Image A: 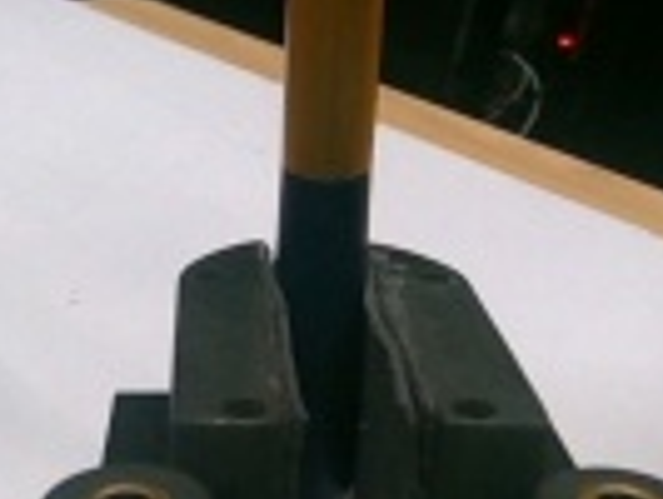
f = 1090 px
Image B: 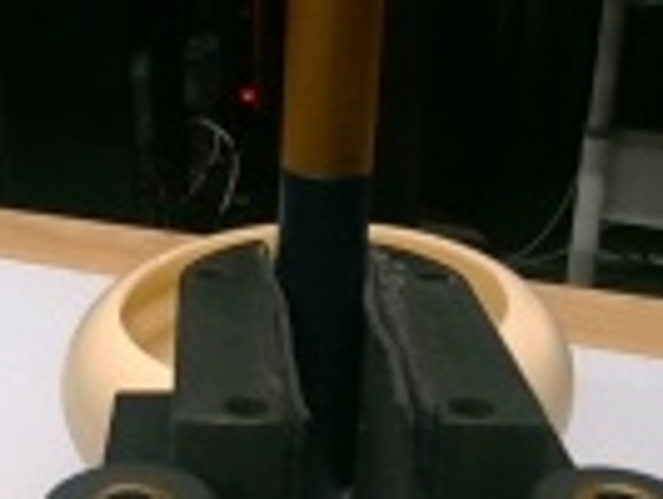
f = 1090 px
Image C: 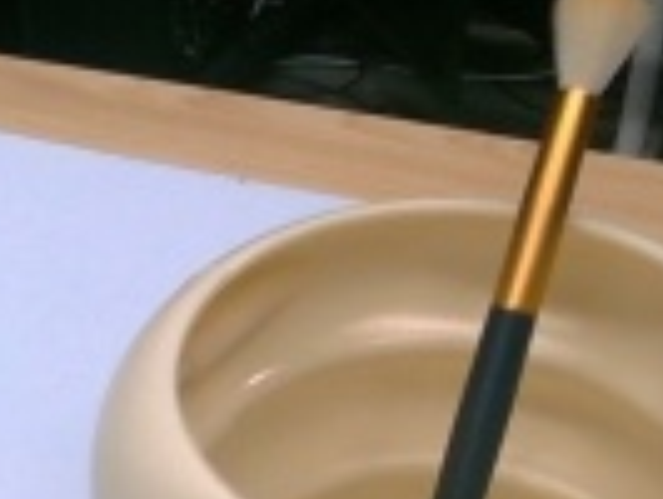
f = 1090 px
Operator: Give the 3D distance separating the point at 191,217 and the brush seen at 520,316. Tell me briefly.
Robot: My estimate is 0.22 metres.
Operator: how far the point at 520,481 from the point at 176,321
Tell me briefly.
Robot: My estimate is 0.08 metres.
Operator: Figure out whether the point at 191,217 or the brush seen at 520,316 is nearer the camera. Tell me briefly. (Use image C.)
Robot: The brush seen at 520,316 is nearer the lens.
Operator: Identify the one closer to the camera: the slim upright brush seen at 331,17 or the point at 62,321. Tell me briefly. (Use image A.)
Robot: That's the slim upright brush seen at 331,17.
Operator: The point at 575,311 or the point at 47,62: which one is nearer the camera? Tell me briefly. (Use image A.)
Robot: I'd say the point at 575,311.
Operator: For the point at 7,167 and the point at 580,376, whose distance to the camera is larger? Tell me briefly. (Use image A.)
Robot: The point at 7,167 is the farther one.
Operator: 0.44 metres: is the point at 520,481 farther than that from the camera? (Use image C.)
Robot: no
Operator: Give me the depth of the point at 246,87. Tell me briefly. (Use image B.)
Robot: Roughly 2.17 metres from the viewpoint.
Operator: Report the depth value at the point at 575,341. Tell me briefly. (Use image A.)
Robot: 0.36 metres from the camera.
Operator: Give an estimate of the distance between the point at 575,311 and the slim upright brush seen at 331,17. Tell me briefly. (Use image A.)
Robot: ~0.31 metres
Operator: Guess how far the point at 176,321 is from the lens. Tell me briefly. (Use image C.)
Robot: 0.16 metres or so.
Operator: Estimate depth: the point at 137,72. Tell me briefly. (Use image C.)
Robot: I'd estimate 1.62 metres.
